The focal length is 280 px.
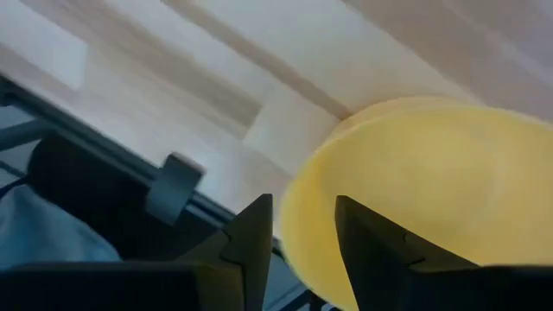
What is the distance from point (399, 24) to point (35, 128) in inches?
9.22

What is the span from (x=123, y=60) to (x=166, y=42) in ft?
0.101

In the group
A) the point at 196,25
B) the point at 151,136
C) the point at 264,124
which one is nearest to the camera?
the point at 196,25

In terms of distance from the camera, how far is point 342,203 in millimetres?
98

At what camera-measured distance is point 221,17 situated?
12.9 cm

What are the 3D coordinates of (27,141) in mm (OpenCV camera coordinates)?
(-182, -12, 201)

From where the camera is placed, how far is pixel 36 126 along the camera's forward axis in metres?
0.192

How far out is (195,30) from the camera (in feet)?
0.443

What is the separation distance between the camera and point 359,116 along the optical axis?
140mm

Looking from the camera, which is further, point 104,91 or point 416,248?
point 104,91

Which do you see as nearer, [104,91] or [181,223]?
[104,91]

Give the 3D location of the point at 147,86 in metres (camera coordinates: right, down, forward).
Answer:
(-0.074, -0.040, 0.158)

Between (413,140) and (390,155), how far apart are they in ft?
0.044

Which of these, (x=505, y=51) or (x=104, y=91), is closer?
(x=505, y=51)

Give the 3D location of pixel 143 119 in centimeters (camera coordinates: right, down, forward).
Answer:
(-8.3, -2.4, 17.1)

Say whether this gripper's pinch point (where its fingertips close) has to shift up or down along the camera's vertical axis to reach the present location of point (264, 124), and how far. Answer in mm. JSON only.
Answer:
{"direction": "up", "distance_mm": 37}

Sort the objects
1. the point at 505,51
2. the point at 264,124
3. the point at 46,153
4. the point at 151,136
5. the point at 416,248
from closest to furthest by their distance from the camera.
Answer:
1. the point at 416,248
2. the point at 505,51
3. the point at 264,124
4. the point at 151,136
5. the point at 46,153

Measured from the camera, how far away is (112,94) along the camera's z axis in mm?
167

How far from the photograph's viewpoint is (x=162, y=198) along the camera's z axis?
0.650 feet

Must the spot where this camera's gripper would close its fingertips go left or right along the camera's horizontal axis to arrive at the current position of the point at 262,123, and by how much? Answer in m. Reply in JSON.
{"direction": "left", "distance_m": 0.019}

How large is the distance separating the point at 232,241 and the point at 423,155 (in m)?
0.115

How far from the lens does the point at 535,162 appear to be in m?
0.132

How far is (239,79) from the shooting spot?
144mm

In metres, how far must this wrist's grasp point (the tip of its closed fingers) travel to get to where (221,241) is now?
0.048

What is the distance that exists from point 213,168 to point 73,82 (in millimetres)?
99

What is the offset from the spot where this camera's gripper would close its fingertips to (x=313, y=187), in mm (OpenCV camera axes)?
(9, -2, 53)
